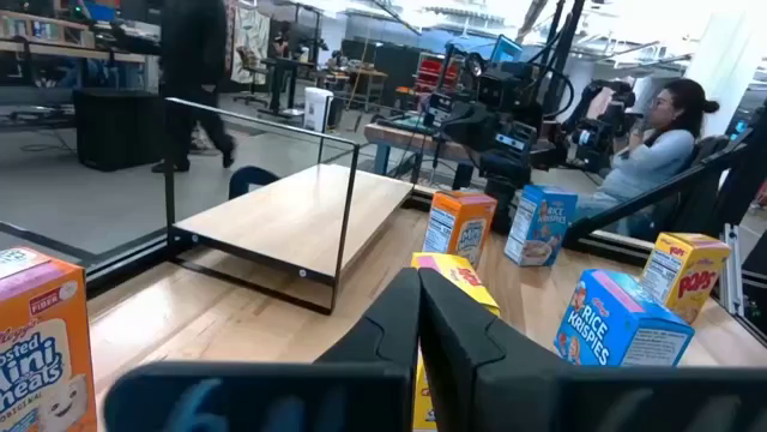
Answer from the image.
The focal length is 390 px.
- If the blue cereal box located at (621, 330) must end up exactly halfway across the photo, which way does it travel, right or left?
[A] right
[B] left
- [B]
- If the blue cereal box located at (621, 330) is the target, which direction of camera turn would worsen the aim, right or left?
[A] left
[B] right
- [A]
